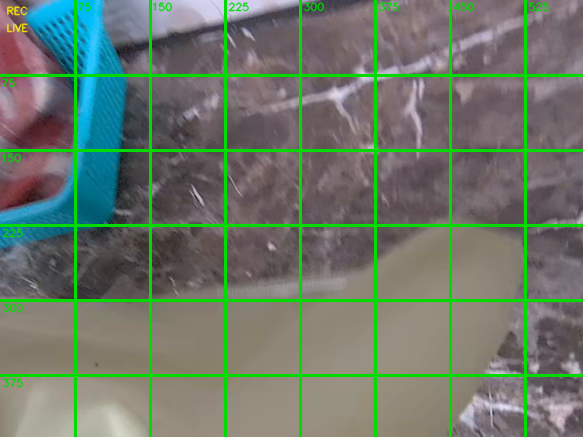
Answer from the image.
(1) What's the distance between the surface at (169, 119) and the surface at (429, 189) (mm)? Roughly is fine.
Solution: Looks like 288 mm.
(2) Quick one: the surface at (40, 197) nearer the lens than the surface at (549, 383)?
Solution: no
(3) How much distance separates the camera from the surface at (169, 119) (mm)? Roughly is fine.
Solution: The camera is 564 mm from the surface at (169, 119).
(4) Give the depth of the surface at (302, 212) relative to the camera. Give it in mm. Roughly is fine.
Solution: That's 467 mm.
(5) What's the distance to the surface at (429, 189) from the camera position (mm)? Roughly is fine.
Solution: About 441 mm from the camera.
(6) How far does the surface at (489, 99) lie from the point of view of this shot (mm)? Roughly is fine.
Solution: Around 459 mm.
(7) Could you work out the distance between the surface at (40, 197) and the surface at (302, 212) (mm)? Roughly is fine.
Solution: Roughly 295 mm in a straight line.
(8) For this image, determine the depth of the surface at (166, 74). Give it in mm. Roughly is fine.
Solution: About 596 mm.
